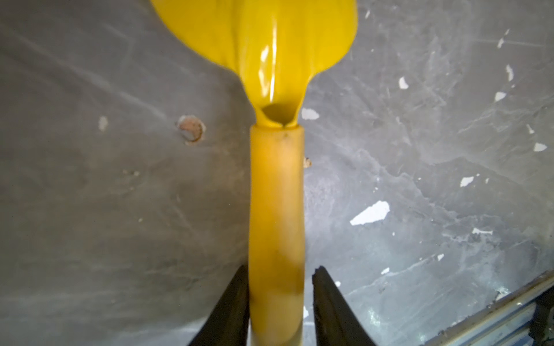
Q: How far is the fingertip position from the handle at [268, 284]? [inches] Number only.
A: 1.0
